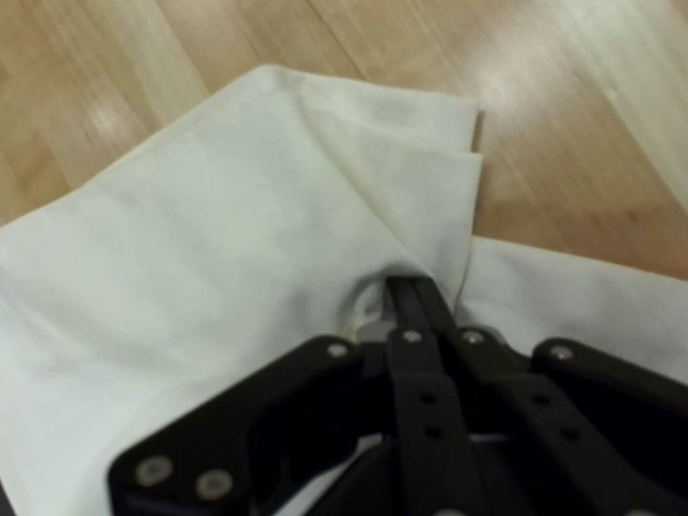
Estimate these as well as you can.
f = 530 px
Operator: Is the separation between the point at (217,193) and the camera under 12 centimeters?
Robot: no
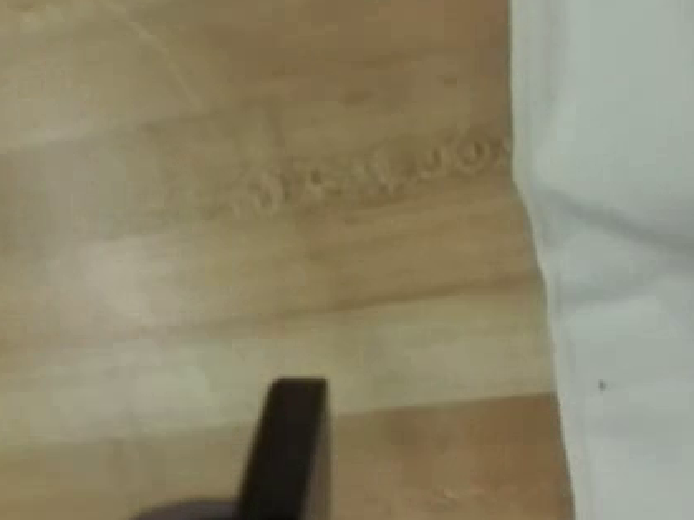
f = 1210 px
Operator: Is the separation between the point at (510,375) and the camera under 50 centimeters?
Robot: yes
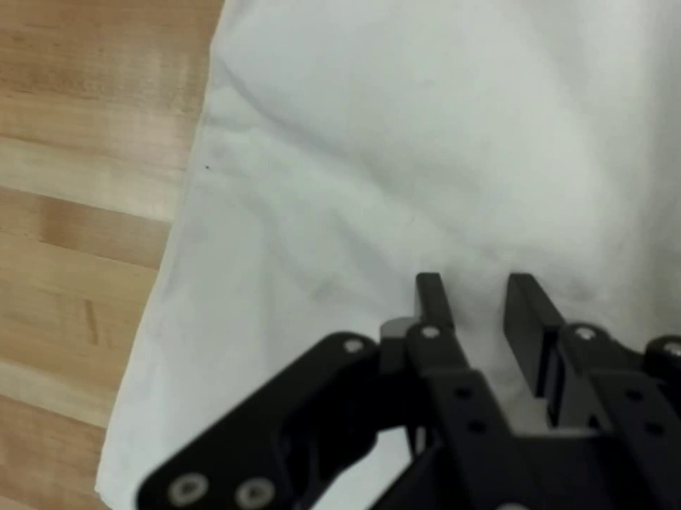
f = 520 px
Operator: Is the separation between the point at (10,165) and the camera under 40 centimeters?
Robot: yes
